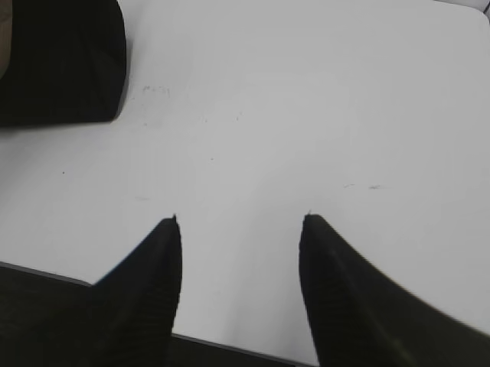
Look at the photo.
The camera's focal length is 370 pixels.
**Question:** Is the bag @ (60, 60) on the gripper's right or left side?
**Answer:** left

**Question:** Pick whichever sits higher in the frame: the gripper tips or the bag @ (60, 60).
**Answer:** the bag @ (60, 60)

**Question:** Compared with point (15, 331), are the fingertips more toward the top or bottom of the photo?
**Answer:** top

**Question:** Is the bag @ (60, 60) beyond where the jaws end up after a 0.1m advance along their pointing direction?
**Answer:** yes

